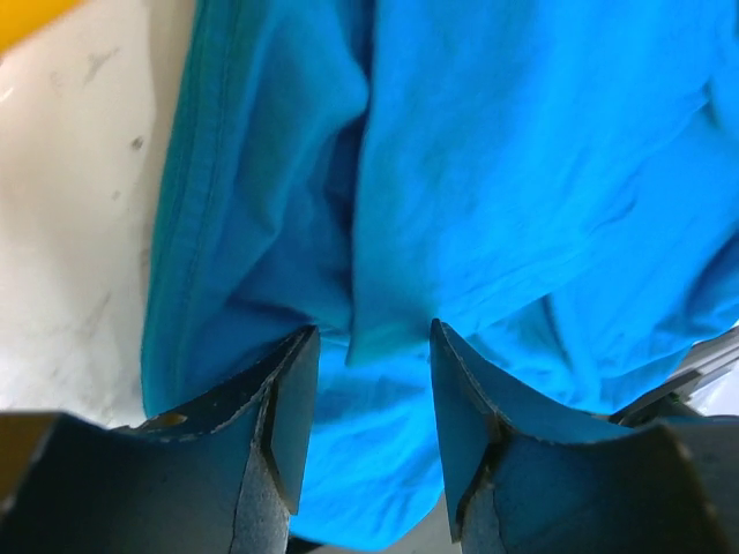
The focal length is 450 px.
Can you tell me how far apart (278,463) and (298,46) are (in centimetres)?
8.7

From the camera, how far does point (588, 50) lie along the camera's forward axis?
0.13 m

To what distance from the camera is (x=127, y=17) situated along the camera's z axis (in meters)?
0.09

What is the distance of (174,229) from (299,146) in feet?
0.12

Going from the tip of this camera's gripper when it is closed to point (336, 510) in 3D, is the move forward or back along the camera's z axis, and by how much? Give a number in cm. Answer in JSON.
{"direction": "forward", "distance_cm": 5.5}

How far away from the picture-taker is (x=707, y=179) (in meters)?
0.27

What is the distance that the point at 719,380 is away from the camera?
2.169 feet

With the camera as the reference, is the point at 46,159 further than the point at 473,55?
No

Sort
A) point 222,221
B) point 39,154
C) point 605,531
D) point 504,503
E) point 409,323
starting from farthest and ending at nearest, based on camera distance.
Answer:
point 409,323 → point 222,221 → point 39,154 → point 504,503 → point 605,531

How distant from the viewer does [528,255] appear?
17.0 cm

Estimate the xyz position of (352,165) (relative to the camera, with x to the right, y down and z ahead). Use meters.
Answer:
(-0.006, -0.031, 0.122)

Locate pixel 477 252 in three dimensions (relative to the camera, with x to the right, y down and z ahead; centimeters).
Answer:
(3.4, -0.9, 15.1)

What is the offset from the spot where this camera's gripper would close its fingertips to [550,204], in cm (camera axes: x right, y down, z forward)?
(6.3, -4.5, 1.0)

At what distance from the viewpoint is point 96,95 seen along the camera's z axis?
8.9 cm

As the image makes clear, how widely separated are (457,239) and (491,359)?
68 mm

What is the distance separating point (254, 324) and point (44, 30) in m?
0.08

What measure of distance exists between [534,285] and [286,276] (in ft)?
0.34

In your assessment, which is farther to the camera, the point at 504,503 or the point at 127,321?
the point at 127,321

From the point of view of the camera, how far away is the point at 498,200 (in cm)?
14.2

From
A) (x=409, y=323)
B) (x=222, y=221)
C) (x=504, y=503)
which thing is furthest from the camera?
(x=409, y=323)

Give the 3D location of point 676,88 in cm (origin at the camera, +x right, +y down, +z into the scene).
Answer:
(11.8, -7.5, 17.5)

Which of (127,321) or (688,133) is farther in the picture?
(688,133)

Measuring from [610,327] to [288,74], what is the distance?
27.6cm

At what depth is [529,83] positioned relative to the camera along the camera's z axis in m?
0.12

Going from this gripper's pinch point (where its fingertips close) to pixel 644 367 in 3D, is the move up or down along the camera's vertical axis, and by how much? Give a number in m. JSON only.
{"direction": "down", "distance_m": 0.052}

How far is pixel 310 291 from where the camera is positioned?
0.13 metres

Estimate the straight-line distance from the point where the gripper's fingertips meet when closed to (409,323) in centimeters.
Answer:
1.3
